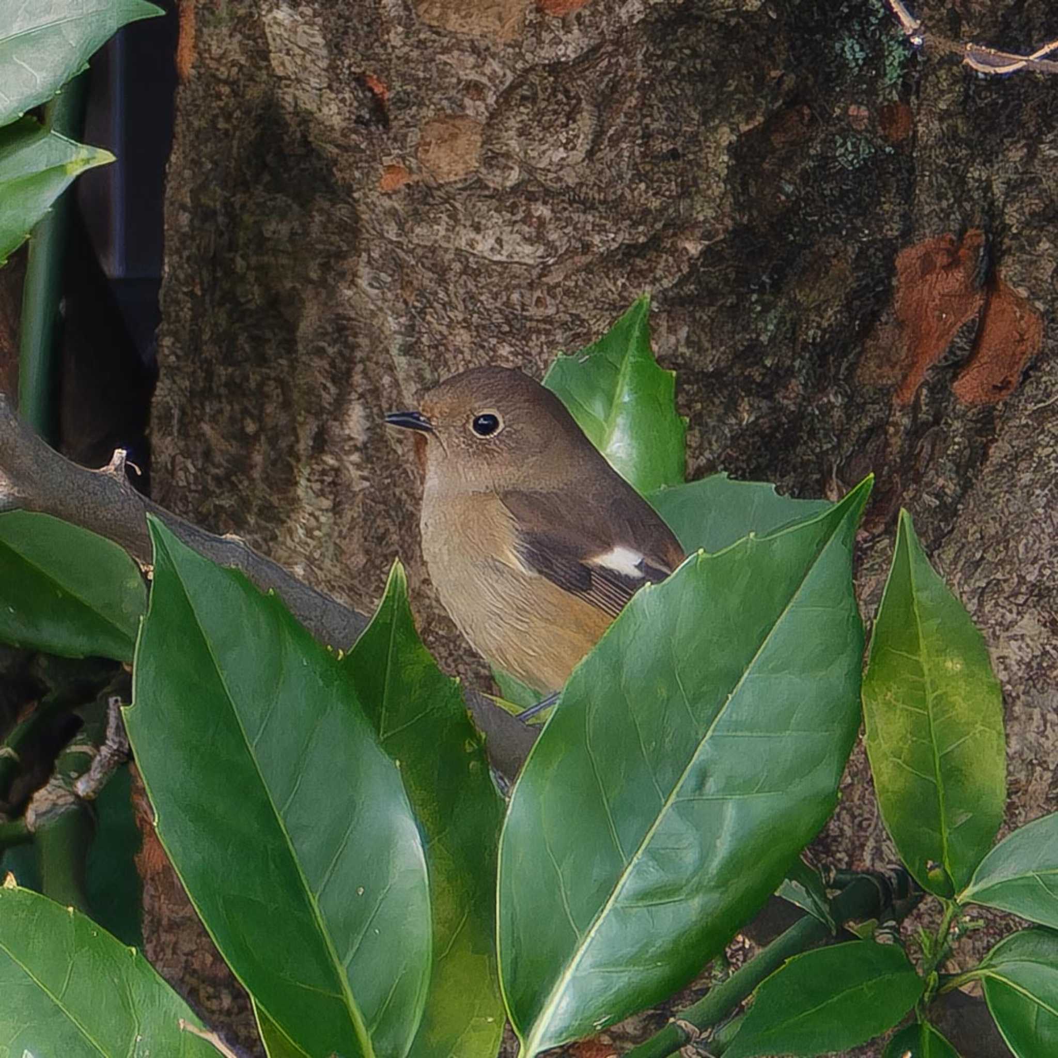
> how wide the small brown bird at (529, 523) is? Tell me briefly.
The physical width of the small brown bird at (529, 523) comes out to 0.047 m.
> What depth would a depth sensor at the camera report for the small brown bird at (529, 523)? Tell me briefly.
The estimated depth of the small brown bird at (529, 523) from the camera is 0.476 m.
